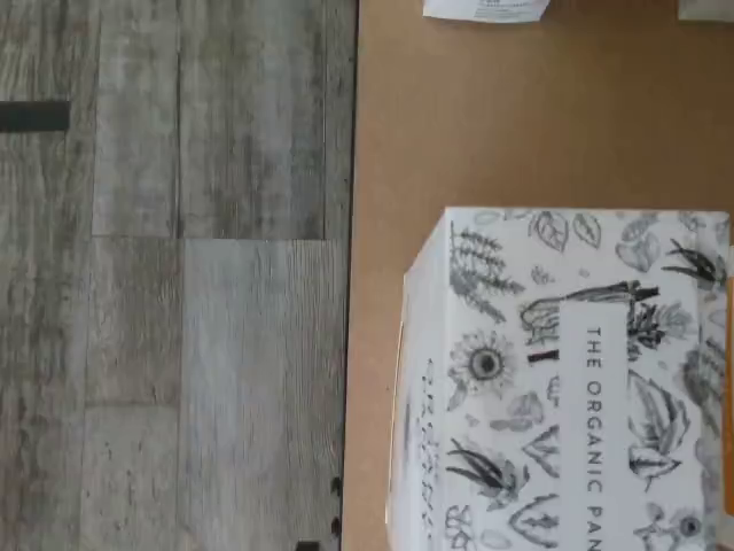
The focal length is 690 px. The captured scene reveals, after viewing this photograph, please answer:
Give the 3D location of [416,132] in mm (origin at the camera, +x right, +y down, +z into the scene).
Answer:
(20, -77, 341)

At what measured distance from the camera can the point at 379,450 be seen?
1.080ft

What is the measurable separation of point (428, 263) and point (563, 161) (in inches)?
6.67

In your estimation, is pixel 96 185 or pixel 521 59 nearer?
pixel 521 59

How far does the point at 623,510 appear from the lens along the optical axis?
0.14 m

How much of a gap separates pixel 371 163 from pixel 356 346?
0.09 metres

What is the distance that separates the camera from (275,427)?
401 millimetres

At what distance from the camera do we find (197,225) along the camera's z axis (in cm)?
40.7

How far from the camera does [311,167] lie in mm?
412

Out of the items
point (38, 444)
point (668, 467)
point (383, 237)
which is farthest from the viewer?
point (38, 444)

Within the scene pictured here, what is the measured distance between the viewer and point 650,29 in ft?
1.14

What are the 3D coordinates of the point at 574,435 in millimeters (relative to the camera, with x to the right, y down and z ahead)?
(42, 31, 148)

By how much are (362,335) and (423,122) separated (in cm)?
10.9

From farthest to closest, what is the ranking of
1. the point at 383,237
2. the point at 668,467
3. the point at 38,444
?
the point at 38,444 > the point at 383,237 > the point at 668,467

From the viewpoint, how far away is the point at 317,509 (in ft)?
1.31

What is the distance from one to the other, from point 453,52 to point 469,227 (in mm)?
215

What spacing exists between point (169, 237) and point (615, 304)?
0.31 metres

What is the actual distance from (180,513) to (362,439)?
135mm

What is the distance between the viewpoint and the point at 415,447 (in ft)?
0.63

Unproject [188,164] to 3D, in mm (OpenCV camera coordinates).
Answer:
(-111, -73, 409)

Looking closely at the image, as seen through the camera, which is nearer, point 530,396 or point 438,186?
point 530,396

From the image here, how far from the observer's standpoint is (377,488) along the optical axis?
32.8cm

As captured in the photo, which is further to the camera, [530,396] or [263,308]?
[263,308]
